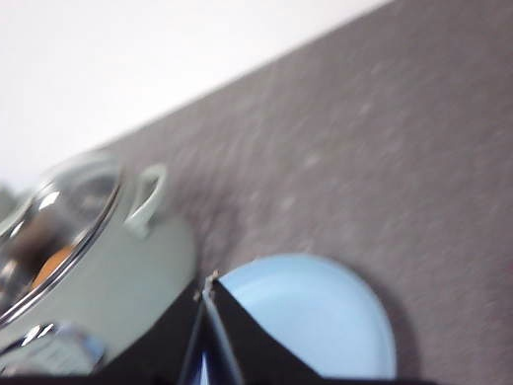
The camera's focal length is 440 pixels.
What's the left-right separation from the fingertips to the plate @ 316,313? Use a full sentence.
The left/right gap between the gripper fingers and the plate @ 316,313 measures 3.4 in right.

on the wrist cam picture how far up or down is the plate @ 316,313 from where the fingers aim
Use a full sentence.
In the wrist view, the vertical jog that puts the tool tip in line with the plate @ 316,313 is 5.1 in down.

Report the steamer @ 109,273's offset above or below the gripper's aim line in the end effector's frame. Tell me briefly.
Go 4.4 in down.

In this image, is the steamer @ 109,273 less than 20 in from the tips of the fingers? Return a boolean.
True

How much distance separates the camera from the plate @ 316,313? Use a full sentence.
Looking through the camera, the plate @ 316,313 is about 13.5 in away.

